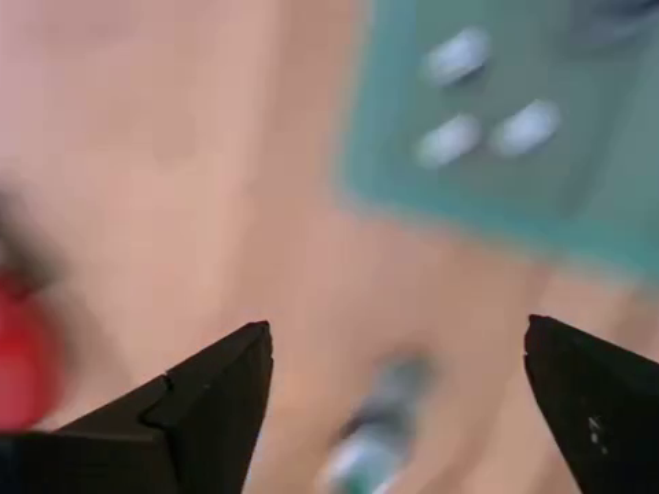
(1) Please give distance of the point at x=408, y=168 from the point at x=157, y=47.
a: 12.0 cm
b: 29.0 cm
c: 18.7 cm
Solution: c
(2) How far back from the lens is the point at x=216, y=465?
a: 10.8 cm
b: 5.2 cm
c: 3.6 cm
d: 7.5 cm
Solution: d
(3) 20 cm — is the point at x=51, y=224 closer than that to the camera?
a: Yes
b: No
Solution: b
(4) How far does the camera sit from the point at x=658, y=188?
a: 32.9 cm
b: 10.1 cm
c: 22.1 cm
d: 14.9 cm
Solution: c
